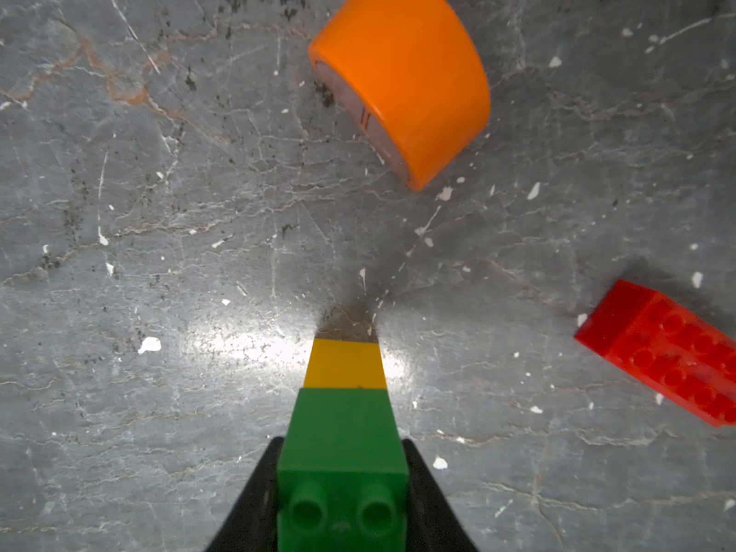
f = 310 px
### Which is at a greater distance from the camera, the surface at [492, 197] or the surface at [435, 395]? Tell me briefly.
Farther: the surface at [435, 395]

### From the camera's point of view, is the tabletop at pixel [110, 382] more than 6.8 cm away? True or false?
true

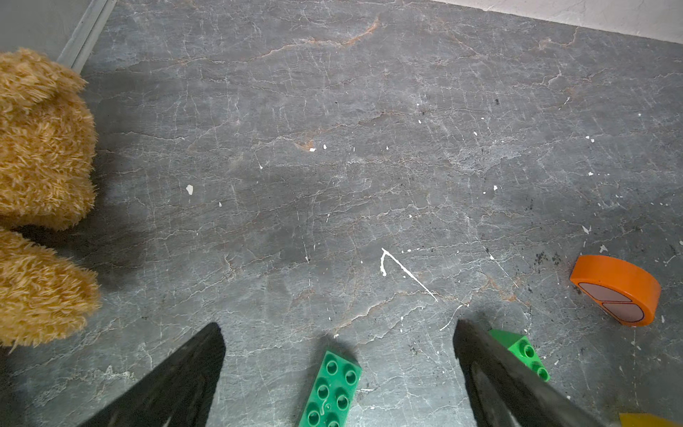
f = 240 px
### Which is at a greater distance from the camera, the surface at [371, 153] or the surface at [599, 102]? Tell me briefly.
Farther: the surface at [599, 102]

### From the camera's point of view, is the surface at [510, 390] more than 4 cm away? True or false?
true

